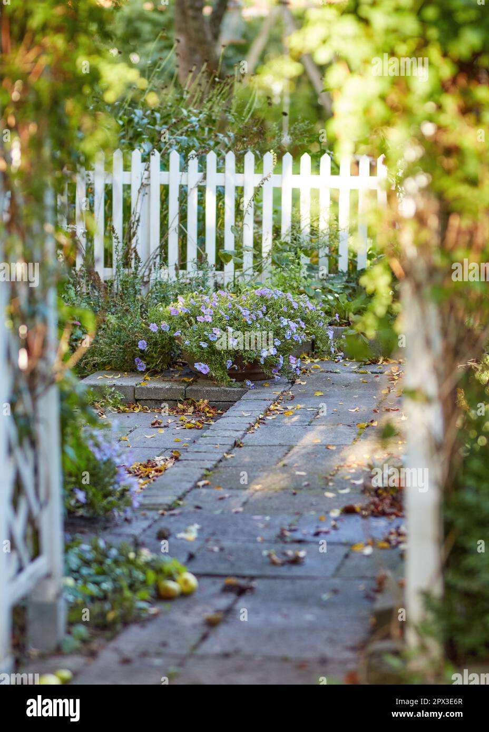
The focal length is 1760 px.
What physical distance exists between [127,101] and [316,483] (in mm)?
8411

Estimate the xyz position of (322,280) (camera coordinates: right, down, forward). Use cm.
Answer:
(66, -72, 1491)

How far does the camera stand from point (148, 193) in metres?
15.3

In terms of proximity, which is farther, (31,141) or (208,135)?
(208,135)

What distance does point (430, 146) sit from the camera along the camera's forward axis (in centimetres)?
459

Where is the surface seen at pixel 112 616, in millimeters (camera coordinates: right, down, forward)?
(-411, 780, 5473)

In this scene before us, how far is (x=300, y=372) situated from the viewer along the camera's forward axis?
12.5 metres

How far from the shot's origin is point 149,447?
32.6 ft

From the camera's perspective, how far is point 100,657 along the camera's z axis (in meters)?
5.09

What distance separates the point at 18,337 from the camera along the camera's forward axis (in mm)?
5227

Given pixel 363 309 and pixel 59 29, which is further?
pixel 363 309

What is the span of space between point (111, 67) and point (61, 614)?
163cm

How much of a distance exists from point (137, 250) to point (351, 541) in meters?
8.96

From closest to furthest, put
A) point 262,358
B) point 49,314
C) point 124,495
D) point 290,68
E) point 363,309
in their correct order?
point 290,68 → point 49,314 → point 124,495 → point 262,358 → point 363,309

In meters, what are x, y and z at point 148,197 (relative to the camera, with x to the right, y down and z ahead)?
(-0.84, -1.47, 15.27)

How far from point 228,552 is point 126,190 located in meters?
9.44

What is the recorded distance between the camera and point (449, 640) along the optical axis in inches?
192

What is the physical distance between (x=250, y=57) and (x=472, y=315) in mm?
36765

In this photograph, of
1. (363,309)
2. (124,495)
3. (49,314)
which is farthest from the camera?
(363,309)

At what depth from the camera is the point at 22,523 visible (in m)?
5.14

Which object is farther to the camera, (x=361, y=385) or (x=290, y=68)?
(x=361, y=385)

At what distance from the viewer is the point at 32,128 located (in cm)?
505

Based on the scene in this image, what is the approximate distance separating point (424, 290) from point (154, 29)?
3532cm
